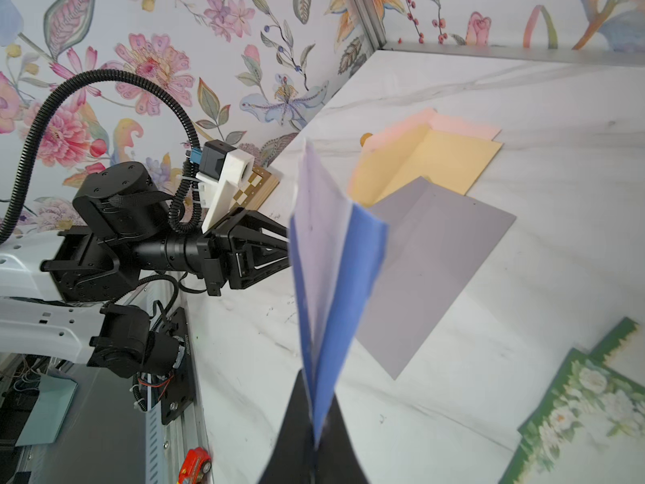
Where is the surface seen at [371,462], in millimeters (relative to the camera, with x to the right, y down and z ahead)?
(48, 206, 281)

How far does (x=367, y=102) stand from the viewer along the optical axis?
58.1 centimetres

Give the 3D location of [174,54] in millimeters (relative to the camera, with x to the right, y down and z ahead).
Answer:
(-308, -361, 534)

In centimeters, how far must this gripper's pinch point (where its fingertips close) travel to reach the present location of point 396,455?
24.1

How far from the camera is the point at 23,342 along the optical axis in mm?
331

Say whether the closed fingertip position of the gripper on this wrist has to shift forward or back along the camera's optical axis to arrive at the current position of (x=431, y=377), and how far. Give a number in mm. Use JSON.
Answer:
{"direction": "forward", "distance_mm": 191}

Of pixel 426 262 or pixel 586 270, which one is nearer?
pixel 586 270

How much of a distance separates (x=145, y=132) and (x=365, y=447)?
2.214 ft

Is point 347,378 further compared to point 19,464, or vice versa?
point 19,464

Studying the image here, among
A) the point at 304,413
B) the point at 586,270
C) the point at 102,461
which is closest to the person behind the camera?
the point at 304,413

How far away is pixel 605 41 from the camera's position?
1.218 feet

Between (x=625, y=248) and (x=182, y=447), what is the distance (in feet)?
1.933

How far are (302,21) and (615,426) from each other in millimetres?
776

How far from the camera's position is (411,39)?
625 mm

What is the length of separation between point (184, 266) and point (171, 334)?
0.331 meters

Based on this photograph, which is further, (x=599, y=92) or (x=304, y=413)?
(x=599, y=92)

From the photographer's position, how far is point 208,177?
0.851ft

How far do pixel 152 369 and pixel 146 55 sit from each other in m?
0.554

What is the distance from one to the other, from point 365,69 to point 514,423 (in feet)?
2.201

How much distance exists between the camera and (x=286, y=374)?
377 millimetres

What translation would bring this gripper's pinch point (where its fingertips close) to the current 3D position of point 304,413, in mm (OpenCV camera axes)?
(-2, -4, -22)

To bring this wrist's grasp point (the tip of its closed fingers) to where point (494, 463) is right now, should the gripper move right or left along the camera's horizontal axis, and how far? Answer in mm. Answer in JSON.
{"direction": "right", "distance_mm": 146}

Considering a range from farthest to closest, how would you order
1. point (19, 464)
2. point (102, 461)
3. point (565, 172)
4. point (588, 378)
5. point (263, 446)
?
point (19, 464), point (102, 461), point (263, 446), point (565, 172), point (588, 378)

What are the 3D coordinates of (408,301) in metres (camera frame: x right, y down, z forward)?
(0.103, 0.066, 0.336)

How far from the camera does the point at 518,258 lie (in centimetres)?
29.7

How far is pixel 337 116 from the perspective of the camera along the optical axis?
616 mm

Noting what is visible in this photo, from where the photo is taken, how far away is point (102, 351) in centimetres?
38.1
